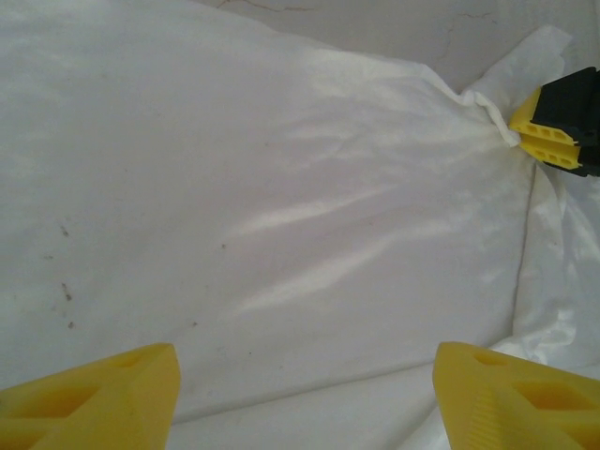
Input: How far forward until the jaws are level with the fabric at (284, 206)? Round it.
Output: 15 cm.
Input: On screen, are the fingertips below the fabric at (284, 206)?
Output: Yes.
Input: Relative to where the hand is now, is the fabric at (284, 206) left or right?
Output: Left.
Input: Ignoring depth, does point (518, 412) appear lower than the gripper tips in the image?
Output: Yes.
